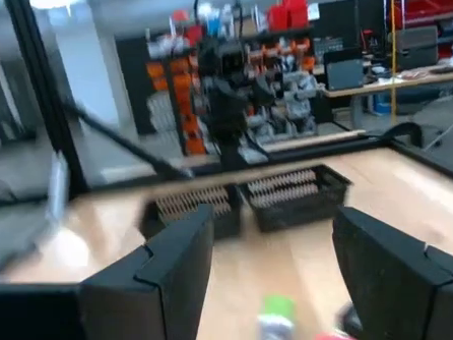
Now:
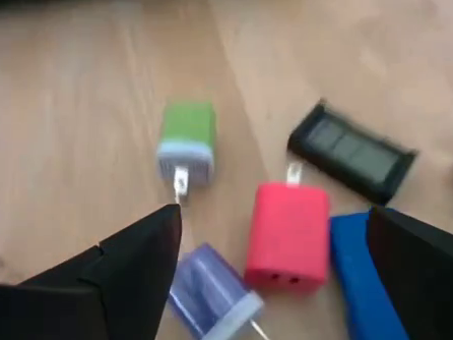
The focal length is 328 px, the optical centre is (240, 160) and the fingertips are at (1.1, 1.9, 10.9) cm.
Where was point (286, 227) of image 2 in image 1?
out of view
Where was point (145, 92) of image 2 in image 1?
[251, 293]
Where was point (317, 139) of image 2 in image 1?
[352, 319]
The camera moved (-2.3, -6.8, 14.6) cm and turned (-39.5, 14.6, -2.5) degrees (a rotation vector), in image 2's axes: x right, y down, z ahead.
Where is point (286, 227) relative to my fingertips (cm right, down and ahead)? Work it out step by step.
Same point in image 1: out of view, so can't triangulate
Depth ≈ 12.7 cm
Right of the camera = (x - centre x) × depth / focal length = (286 - 240) × 12.7 / 328 = 1.8 cm
Down from the camera = (y - centre y) × depth / focal length = (227 - 160) × 12.7 / 328 = 2.6 cm
From the fingertips = (right, down, depth) - fingertips = (1.8, 2.6, 12.7) - (1.1, 1.9, 10.9) = (0.7, 0.7, 1.8) cm
Between the fingers? maybe
